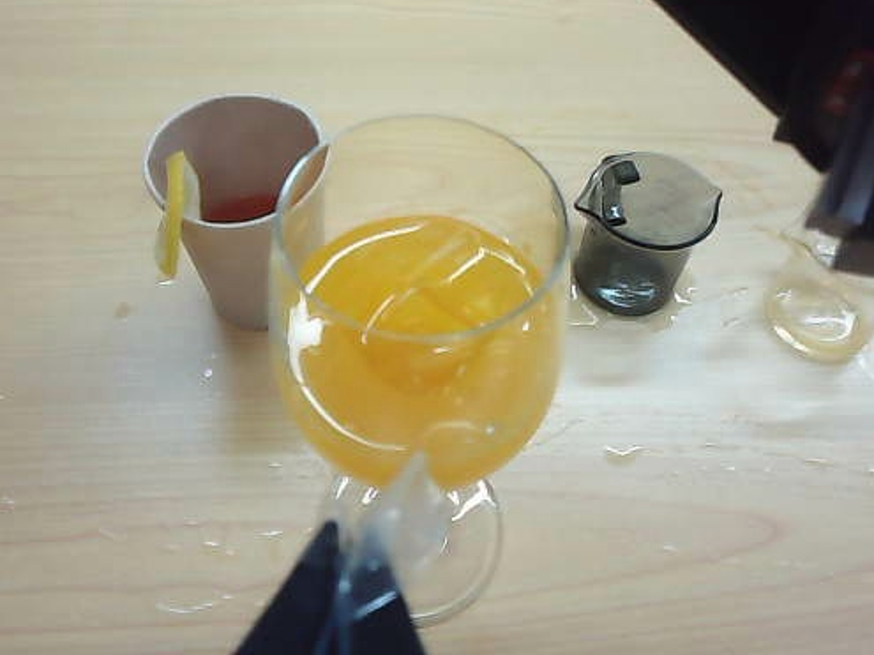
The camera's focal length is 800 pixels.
Prompt: Tell me the sideways distance I'd have to cover to line up with the yellow slice at (184, 195). (Unit: cm) Roughly is fine.
Response: left: 8 centimeters

Prompt: The cup at (242, 143) sideways from the fingers: how far? (Unit: cm) Roughly is fine.
Response: left: 8 centimeters

Prompt: How far should I advance the hand so its fingertips are level with the cup at (242, 143)? (Unit: cm) Roughly is fine.
Response: 27 centimeters

Prompt: what's the forward distance to the yellow slice at (184, 195) from the fingertips along the gripper's axis
(Unit: cm) Roughly is fine.
Response: 21 centimeters

